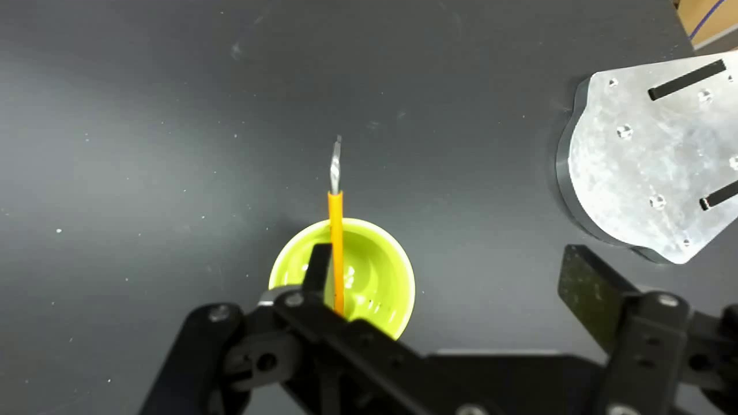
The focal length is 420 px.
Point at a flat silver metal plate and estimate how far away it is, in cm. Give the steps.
Position in the image: (652, 155)
Opposite edges: (646, 64), (646, 258)
Size in pixels = 258 - 64 = 194 px
Actual size: about 18.3 cm
Distance from the camera = focal length * actual size / size in pixels = 420 * 18.3 / 194 = 39.6 cm
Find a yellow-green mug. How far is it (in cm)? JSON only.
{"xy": [380, 277], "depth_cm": 32.5}
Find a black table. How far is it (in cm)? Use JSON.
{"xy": [173, 144], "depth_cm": 33.4}
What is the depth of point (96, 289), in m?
0.31
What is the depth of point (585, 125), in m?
0.38
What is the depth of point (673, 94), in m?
0.40
